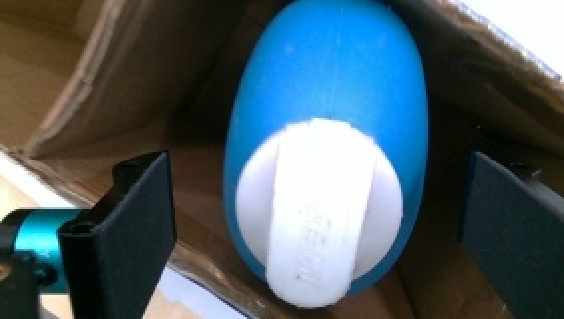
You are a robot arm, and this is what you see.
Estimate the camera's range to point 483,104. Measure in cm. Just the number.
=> 16.7
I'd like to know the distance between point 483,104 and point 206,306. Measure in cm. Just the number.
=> 21.4
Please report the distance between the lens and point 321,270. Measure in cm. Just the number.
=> 10.4
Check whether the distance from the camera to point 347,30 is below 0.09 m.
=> Nope
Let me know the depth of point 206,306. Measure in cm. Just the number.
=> 28.9
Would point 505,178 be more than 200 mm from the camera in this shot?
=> Nope
